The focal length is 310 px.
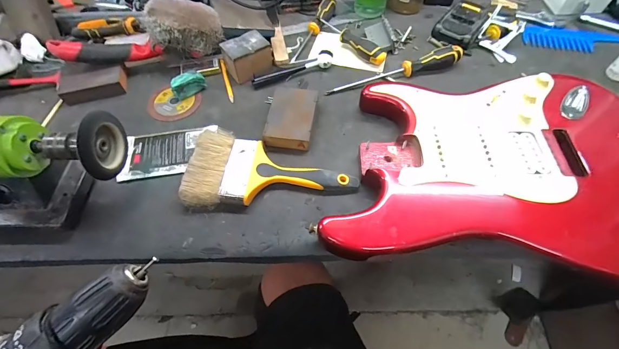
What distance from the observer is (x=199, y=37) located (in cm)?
52.0

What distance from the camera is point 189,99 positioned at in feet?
1.739

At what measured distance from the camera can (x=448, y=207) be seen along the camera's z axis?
366mm

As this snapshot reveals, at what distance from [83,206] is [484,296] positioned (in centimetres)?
116.1

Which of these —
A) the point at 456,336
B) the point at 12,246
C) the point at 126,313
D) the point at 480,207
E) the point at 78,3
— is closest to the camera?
the point at 126,313

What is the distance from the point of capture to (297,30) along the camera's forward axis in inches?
24.79

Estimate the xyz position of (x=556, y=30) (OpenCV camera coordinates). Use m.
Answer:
(0.488, -0.284, 0.608)

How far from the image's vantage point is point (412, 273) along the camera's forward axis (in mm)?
1080

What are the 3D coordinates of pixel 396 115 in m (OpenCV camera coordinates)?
(0.137, -0.092, 0.482)

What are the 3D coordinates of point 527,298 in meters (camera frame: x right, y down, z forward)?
(0.731, 0.416, 1.030)

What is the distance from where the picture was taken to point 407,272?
3.549 ft

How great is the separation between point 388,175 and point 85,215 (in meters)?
0.412

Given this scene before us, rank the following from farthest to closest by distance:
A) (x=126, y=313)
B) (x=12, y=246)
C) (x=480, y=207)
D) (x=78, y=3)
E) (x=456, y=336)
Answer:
(x=456, y=336)
(x=78, y=3)
(x=12, y=246)
(x=480, y=207)
(x=126, y=313)

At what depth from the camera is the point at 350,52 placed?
0.567 m

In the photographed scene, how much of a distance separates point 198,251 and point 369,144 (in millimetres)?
271

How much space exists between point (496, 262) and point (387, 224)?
950 mm

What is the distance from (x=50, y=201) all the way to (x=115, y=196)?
0.240ft

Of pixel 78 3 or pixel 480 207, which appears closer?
pixel 480 207

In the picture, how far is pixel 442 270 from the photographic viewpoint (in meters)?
1.076

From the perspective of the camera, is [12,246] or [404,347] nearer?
[12,246]

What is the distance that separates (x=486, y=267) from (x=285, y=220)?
3.175 feet

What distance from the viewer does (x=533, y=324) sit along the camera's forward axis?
1.011 m

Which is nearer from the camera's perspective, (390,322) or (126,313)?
(126,313)
